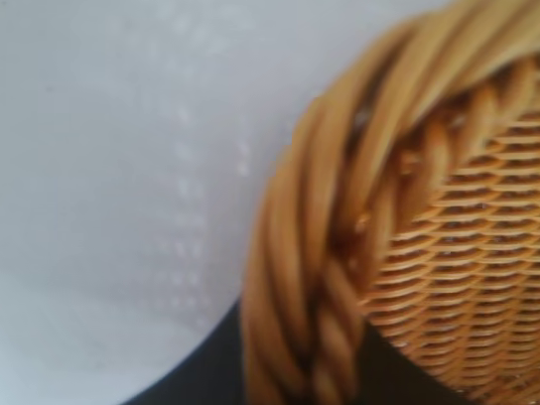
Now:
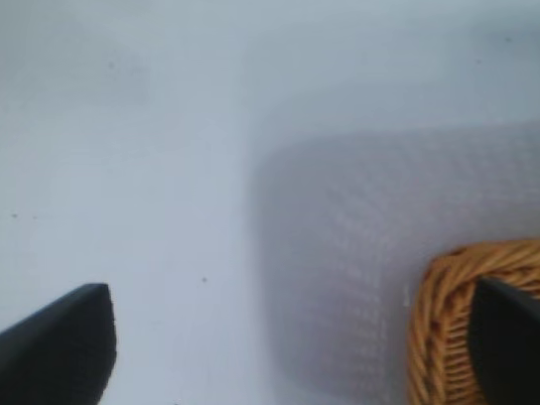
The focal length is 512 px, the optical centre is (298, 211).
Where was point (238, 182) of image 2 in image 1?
out of view
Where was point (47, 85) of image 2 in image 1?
out of view
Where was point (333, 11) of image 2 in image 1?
out of view
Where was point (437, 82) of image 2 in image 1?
out of view
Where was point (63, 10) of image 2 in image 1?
out of view
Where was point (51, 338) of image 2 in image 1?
on the gripper
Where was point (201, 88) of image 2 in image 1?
out of view
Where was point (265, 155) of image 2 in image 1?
out of view
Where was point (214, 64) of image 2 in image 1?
out of view
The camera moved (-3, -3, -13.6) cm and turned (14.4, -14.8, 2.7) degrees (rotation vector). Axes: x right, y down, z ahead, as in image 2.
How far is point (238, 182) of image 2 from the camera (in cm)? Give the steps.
Same point in image 1: out of view, so can't triangulate
Estimated depth ≈ 26.4 cm
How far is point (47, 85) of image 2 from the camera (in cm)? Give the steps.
Same point in image 1: out of view, so can't triangulate
Estimated depth ≈ 24.5 cm
